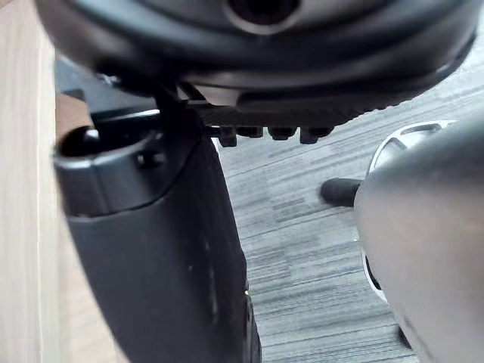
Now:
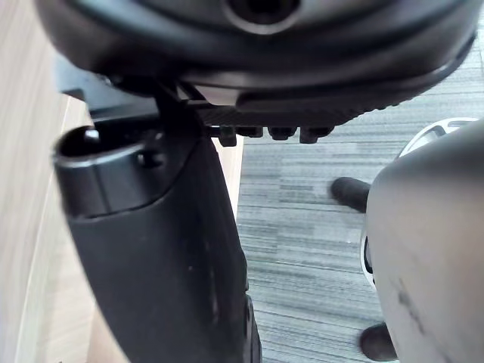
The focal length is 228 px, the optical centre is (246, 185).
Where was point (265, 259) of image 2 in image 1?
[282, 285]
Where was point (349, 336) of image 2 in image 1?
[389, 334]
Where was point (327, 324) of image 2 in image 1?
[363, 331]
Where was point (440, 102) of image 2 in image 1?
hidden
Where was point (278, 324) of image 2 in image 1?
[317, 348]
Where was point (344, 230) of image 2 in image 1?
[347, 230]
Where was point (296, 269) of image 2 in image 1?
[315, 285]
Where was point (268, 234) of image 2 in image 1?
[277, 259]
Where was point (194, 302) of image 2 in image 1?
on the gripper
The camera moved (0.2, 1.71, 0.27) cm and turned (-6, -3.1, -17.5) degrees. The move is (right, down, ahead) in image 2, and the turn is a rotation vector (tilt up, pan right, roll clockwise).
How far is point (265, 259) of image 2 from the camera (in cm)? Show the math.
In image 1: (282, 285)
Lens distortion: small
With the camera's turn undone = (282, 285) rotated by (6, 3.1, 17.5) degrees = (266, 266)
Disparity in y = 266 - 259 = 7 px, too small to triangulate
Estimated depth ≈ 58.5 cm
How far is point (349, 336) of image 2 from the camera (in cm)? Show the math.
In image 1: (389, 334)
Lens distortion: small
With the camera's turn undone = (389, 334) rotated by (6, 3.1, 17.5) degrees = (349, 341)
Disparity in y = 341 - 336 = 5 px, too small to triangulate
Estimated depth ≈ 50.6 cm
